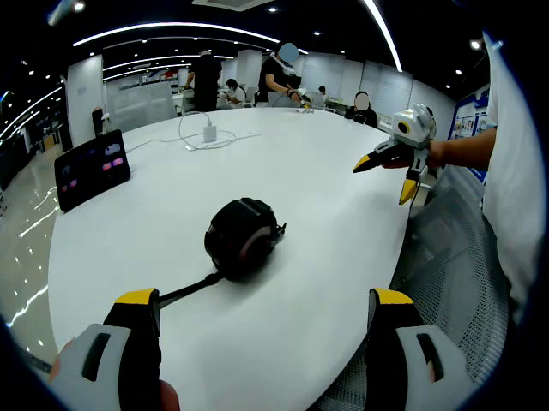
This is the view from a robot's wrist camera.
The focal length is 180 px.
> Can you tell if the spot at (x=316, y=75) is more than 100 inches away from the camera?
yes
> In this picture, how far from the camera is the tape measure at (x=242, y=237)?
Estimated at 0.170 metres.
